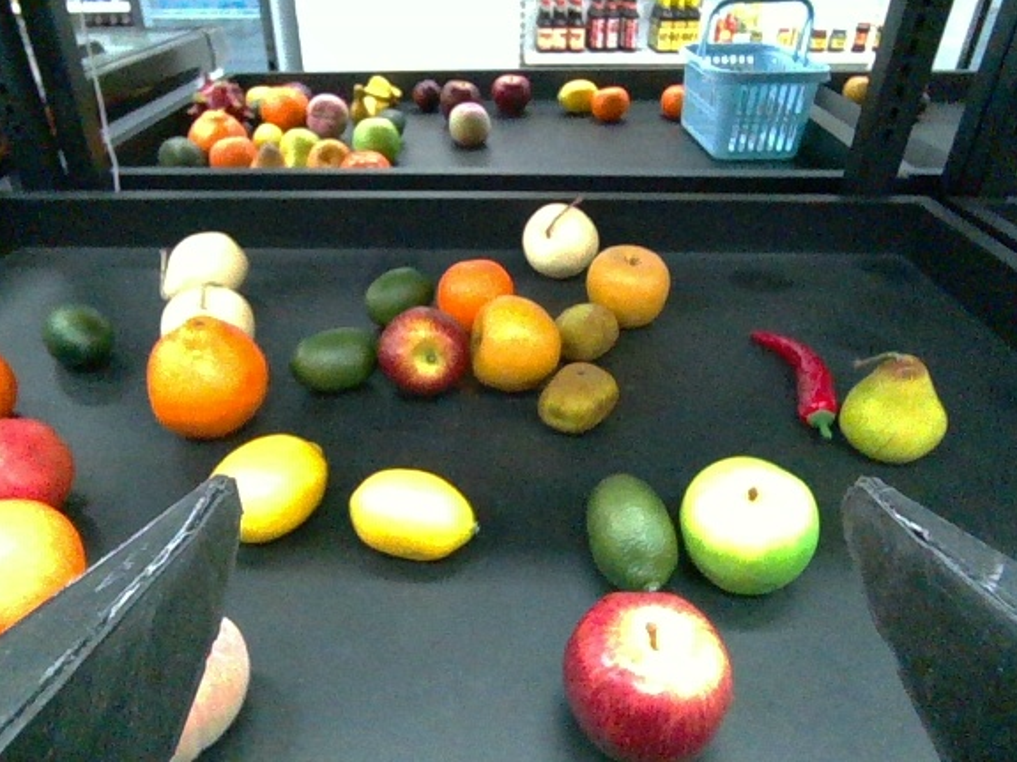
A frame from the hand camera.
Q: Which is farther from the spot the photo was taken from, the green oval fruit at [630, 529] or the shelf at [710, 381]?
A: The farther one is the shelf.
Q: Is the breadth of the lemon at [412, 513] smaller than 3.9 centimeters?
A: no
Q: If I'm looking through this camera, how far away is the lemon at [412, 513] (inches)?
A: The lemon at [412, 513] sits about 18.5 inches away.
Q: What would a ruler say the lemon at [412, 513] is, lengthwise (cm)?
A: Approximately 8.6 centimeters.
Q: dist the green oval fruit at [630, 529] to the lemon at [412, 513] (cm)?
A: It comes to 14.3 centimeters.
